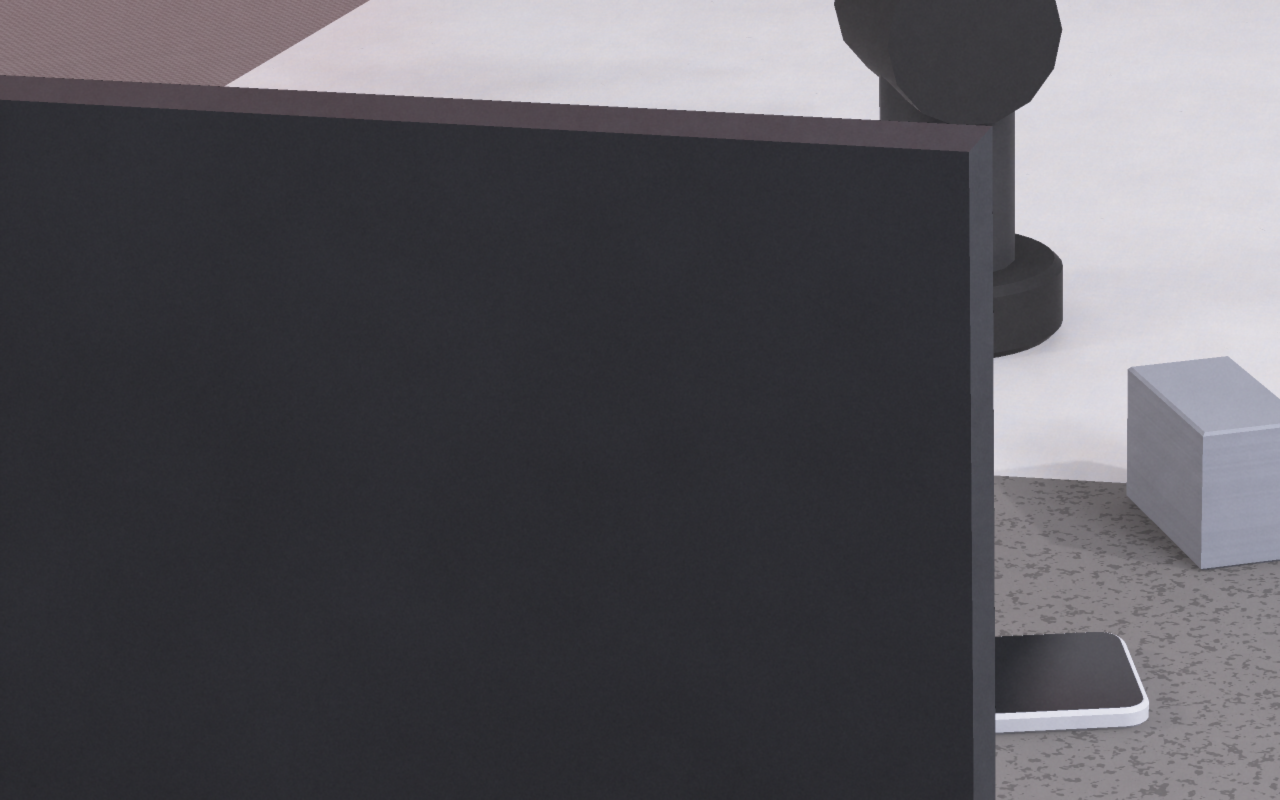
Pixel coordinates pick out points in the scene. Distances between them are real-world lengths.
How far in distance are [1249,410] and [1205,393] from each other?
0.026 m

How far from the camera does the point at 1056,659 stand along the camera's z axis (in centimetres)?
135.1

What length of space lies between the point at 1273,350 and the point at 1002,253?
134 millimetres

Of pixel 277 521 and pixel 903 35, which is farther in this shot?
pixel 903 35

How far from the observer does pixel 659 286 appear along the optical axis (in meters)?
0.766

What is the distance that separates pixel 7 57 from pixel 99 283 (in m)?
5.247

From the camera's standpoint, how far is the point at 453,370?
78.8cm

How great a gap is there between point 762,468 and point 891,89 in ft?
3.084

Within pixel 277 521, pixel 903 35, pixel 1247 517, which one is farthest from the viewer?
pixel 903 35

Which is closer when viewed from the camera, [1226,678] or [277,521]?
[277,521]

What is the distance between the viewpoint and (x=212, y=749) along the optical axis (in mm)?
841

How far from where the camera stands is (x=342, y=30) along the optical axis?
7.771ft

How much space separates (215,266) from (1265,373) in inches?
37.42

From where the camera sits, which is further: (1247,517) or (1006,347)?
(1006,347)

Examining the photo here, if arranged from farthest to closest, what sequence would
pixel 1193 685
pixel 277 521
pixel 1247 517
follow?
pixel 1247 517 > pixel 1193 685 > pixel 277 521

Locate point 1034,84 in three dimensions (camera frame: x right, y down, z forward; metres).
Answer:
(0.181, -0.144, 1.671)

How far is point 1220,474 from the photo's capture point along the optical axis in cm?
143.5

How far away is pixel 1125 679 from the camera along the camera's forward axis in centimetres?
133.1

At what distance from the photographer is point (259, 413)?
0.808 metres

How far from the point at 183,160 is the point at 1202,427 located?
0.719 meters

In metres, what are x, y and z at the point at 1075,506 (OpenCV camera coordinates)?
(0.181, 0.044, 1.519)

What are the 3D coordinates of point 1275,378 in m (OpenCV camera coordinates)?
(0.290, -0.010, 1.663)

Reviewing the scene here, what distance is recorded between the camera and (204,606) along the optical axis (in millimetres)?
829
